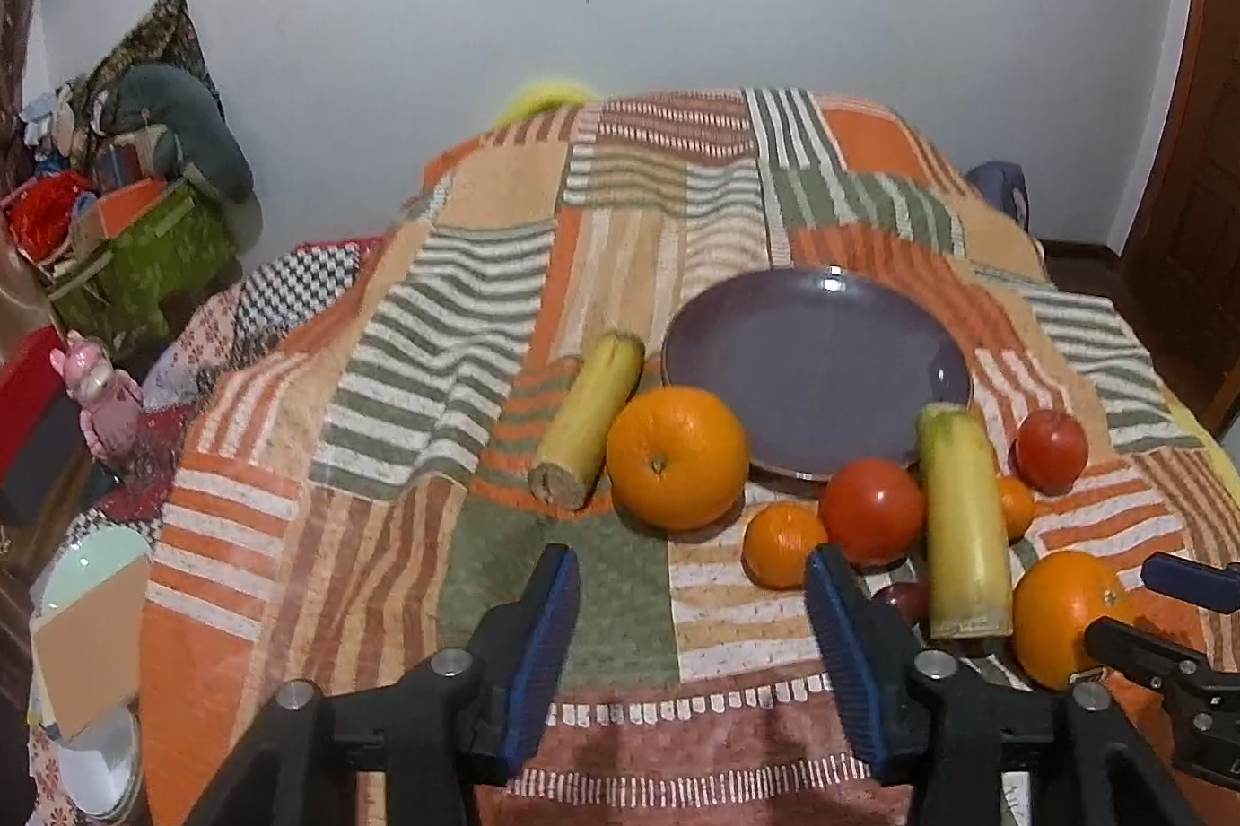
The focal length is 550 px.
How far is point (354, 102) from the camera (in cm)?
101.2
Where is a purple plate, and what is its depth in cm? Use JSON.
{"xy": [828, 367], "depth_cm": 34.2}
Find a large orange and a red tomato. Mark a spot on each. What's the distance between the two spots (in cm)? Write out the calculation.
Large orange: at (679, 464), depth ≈ 23.8 cm
Red tomato: at (873, 508), depth ≈ 22.7 cm
Gap across the image ≈ 8.6 cm
Depth gap = 23.8 - 22.7 = 1.1 cm
Straight-line distance = √(gap across the image² + depth gap²) = √(8.6² + 1.1²) = 8.7 cm
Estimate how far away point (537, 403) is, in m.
0.325
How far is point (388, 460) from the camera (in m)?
0.285
